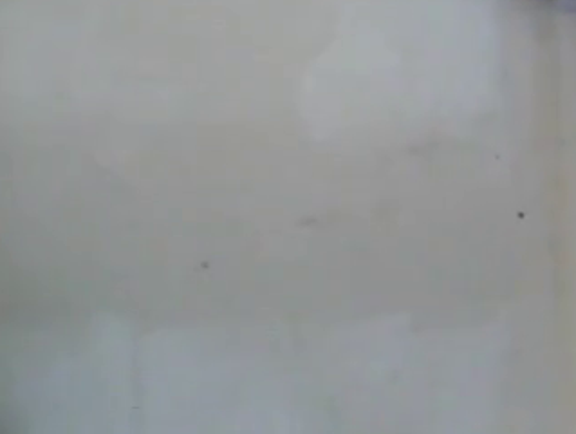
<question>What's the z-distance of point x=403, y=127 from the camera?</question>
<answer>~142 mm</answer>
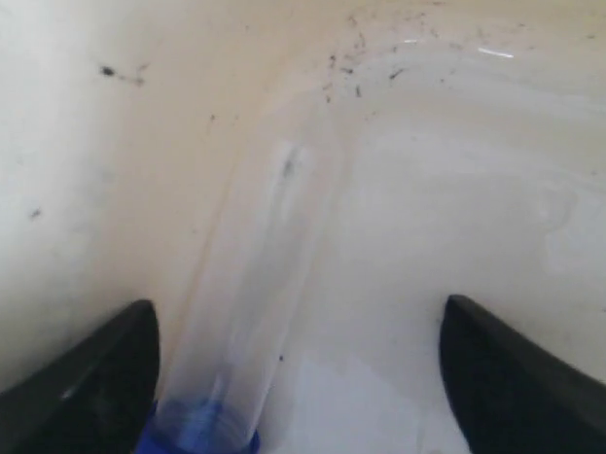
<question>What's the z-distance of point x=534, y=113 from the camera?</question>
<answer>~111 mm</answer>
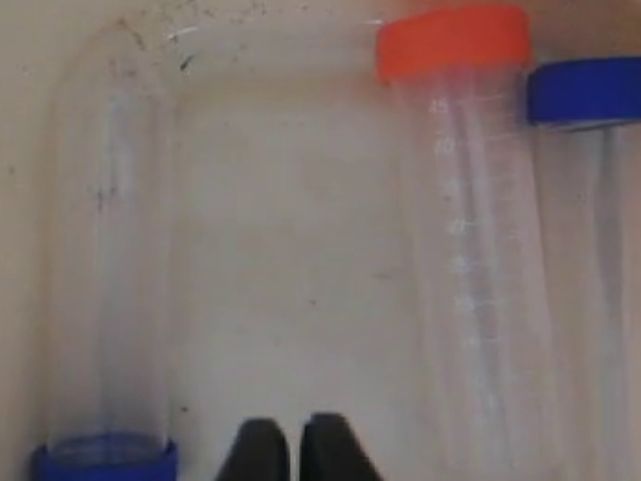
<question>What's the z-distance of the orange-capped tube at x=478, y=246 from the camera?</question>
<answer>~222 mm</answer>
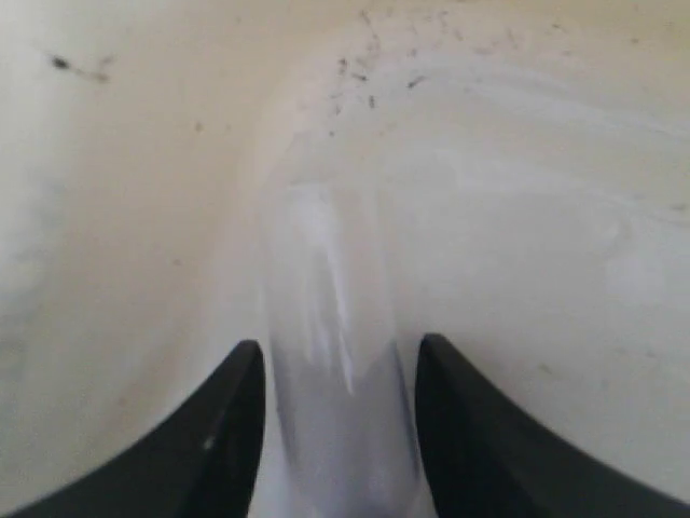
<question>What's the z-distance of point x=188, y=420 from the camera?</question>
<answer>~82 mm</answer>
